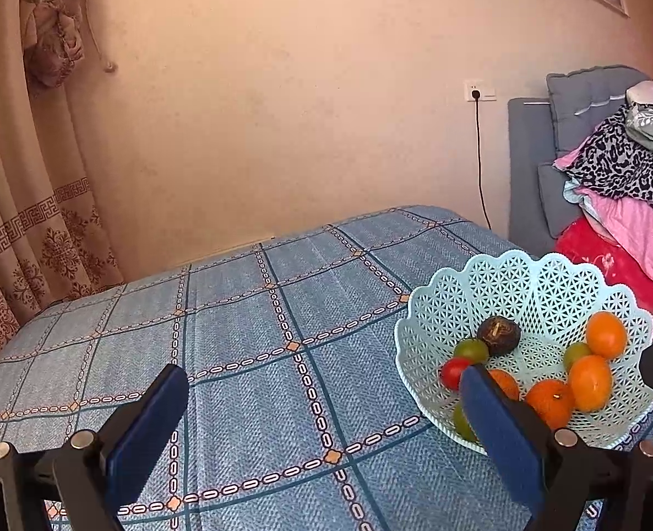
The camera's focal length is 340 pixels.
Input: How far from the camera would you say the spot at column 158, row 19 is?
Output: about 791 mm
Input: Tell me how much more distant the spot at column 462, row 176 is than the spot at column 133, row 259.
Output: about 240 mm
Input: I want to know how far the spot at column 97, row 337 is from the camera.
Output: about 370 mm
Input: Find the distance between the spot at column 479, row 132 and the camera.
Output: about 1277 mm
